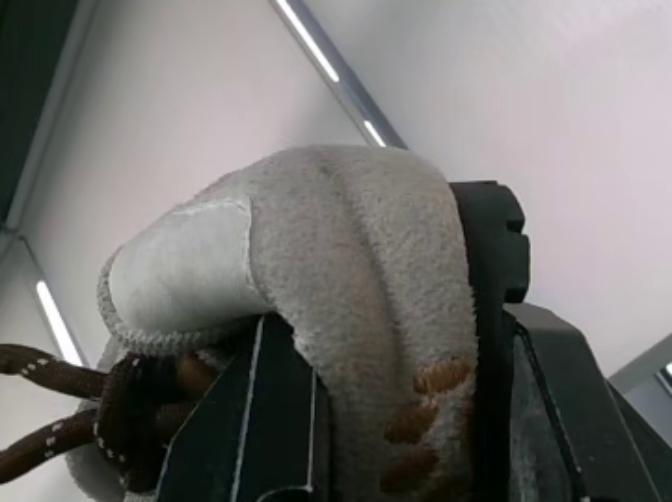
Query: depth from camera for the surface at 671,132
In millimeters, please.
Result: approximately 853 millimeters
Query: depth from camera for the surface at 637,237
In millimeters, please.
Result: approximately 898 millimeters
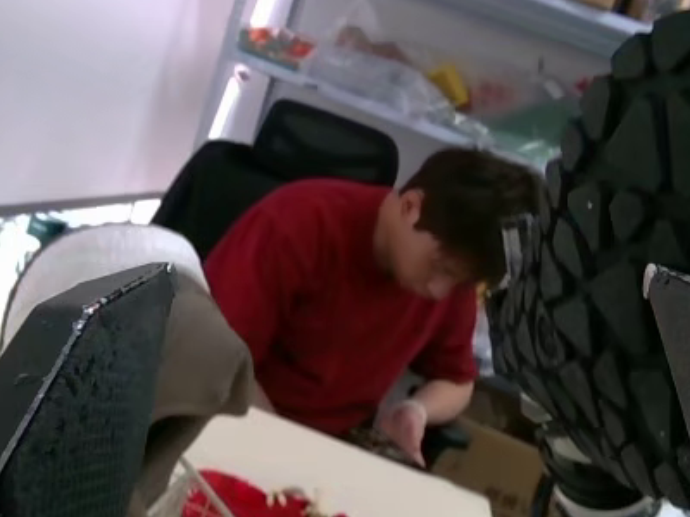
Query: depth from camera for the surface at 240,233
In millimeters, please.
Result: approximately 1039 millimeters
Query: depth from camera for the surface at 71,357
In millimeters, please.
Result: approximately 68 millimeters
